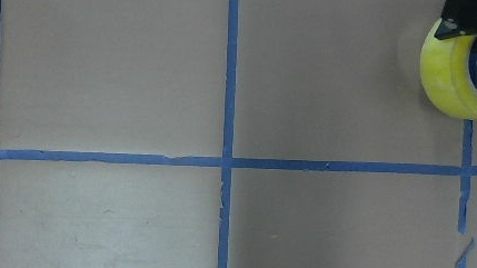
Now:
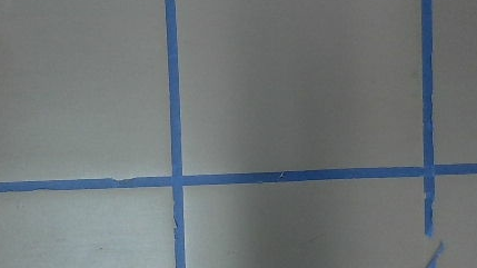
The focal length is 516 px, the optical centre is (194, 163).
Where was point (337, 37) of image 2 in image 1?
[390, 37]
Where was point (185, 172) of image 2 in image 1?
[234, 155]
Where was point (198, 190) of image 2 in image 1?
[246, 173]
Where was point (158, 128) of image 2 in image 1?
[212, 110]
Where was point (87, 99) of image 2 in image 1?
[146, 77]
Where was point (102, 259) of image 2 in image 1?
[148, 233]
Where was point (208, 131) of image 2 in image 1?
[260, 117]
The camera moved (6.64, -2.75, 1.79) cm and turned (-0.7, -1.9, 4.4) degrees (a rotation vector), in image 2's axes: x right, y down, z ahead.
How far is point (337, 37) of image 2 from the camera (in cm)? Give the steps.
Match in image 1: (390, 37)
Lens distortion: small
With the camera's turn undone = (390, 37) rotated by (0.7, 1.9, -4.4) degrees = (400, 13)
Parallax in x = 400 − 337 = 63 px
Pixels from centre = 400 − 194 = 206 px
Depth = (focal length × move right − pixels from centre × move ahead) / parallax = (516 × 6.64 − 206 × 1.79) / 63 = (3426.24 − 368.74) / 63 = 3057.5 / 63 = 48.5 cm
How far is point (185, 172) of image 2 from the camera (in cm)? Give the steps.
Match in image 1: (234, 155)
Lens distortion: small
With the camera's turn undone = (234, 155) rotated by (0.7, 1.9, -4.4) degrees = (250, 145)
Parallax in x = 250 − 185 = 65 px
Pixels from centre = 250 − 194 = 56 px
Depth = (focal length × move right − pixels from centre × move ahead) / parallax = (516 × 6.64 − 56 × 1.79) / 65 = (3426.24 − 100.24) / 65 = 3326 / 65 = 51.2 cm
